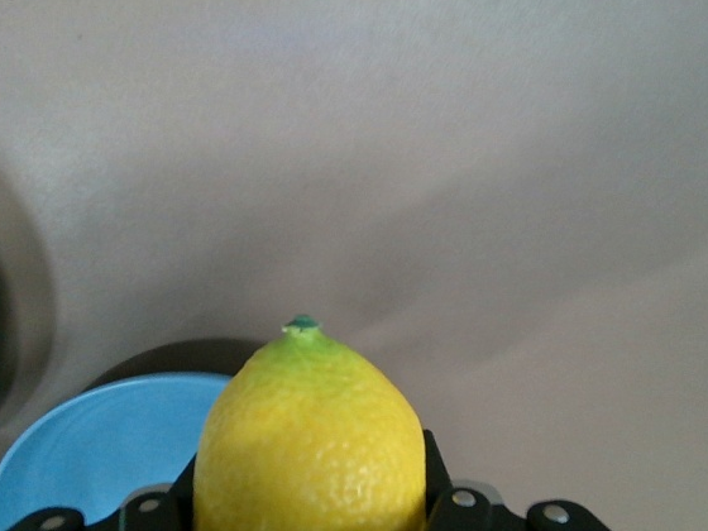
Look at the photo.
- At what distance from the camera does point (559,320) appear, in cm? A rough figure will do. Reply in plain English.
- Along the camera's viewing axis, point (559,320) is 24 cm out.
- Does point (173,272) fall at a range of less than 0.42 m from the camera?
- Yes
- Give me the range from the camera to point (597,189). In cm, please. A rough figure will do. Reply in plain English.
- Seen from the camera, point (597,189) lies at a depth of 22 cm.
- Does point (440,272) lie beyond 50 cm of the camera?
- No
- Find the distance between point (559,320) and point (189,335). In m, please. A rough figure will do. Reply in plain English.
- The 3D distance between point (559,320) and point (189,335) comes to 0.18 m.
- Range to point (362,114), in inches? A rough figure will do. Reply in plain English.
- The camera is separated from point (362,114) by 8 in.
